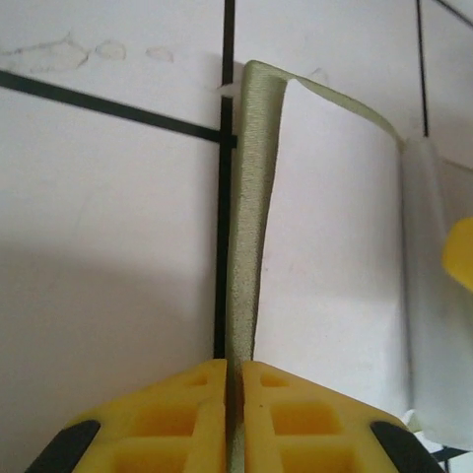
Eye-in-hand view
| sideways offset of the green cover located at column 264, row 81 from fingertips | Right: 10mm. |
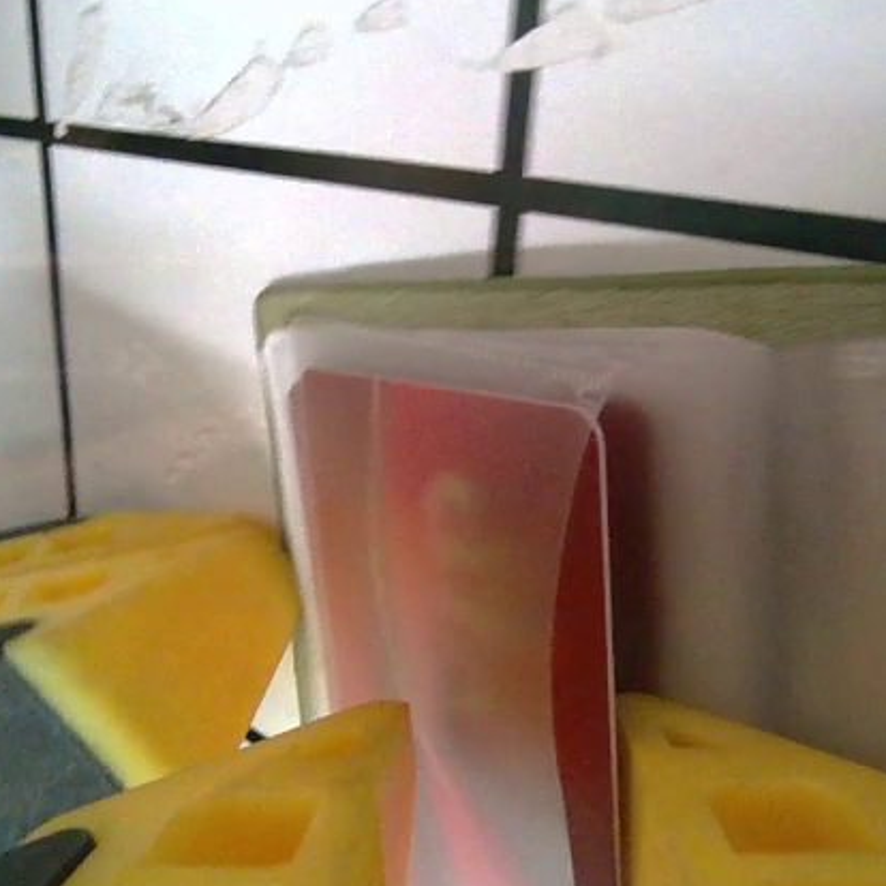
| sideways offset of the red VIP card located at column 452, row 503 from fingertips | Left: 6mm. |
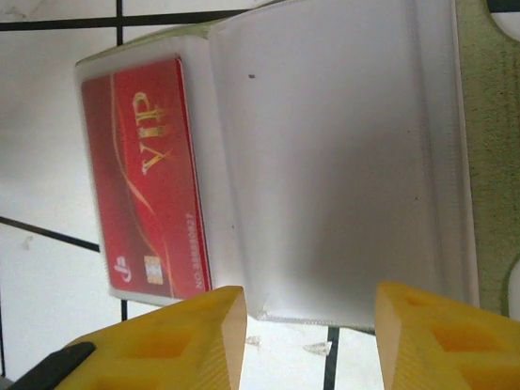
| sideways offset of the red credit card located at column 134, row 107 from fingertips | Left: 65mm. |
